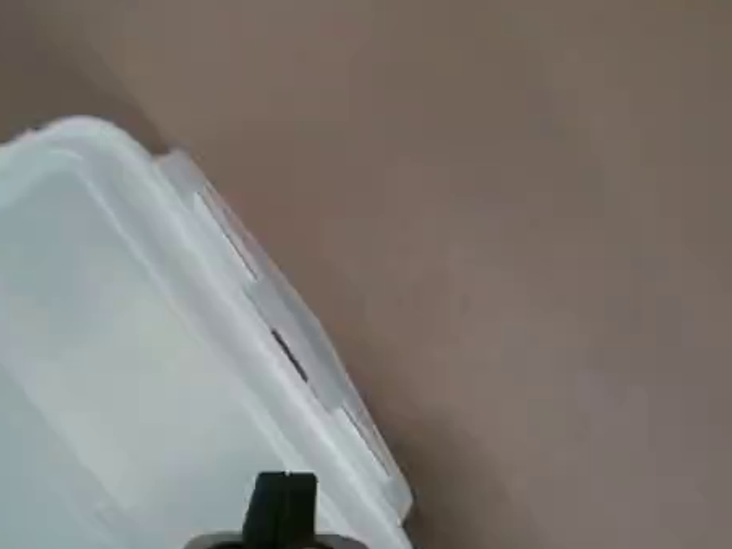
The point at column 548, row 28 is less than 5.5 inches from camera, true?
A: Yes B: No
B
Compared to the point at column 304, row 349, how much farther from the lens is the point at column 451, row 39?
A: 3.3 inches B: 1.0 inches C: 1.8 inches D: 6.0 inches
A
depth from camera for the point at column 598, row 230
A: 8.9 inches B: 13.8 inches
B
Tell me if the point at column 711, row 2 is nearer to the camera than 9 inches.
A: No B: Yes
A
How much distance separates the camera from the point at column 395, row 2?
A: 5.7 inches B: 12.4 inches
B
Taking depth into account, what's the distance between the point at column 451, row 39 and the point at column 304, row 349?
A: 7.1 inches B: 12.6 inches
A
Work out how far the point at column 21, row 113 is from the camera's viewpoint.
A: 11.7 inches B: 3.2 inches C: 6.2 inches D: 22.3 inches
A
